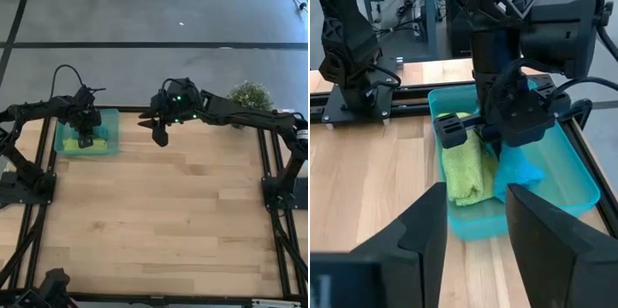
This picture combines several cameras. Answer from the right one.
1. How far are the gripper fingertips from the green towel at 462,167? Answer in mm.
It's 285 millimetres.
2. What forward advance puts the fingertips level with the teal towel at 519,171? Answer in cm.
Around 24.9 centimetres forward.
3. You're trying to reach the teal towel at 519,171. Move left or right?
My answer: right.
